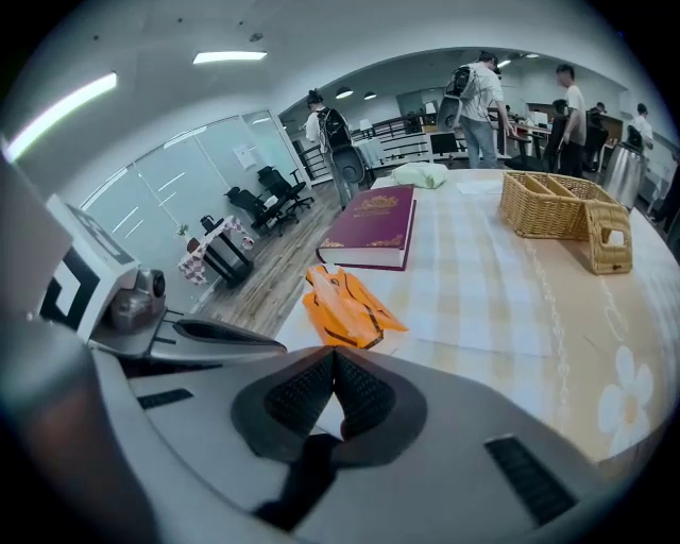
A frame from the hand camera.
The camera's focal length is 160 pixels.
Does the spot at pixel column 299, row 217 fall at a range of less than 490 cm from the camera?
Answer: yep
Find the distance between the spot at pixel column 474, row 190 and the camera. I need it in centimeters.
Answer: Roughly 35.3 cm from the viewpoint.
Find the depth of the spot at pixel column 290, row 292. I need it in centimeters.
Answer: It's 152.4 cm away.
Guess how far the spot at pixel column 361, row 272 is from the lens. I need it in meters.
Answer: The depth is 0.298 m.
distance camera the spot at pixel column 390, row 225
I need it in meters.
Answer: That's 0.280 m.
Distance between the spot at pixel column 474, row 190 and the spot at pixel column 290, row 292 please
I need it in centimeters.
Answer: It comes to 152.0 cm.
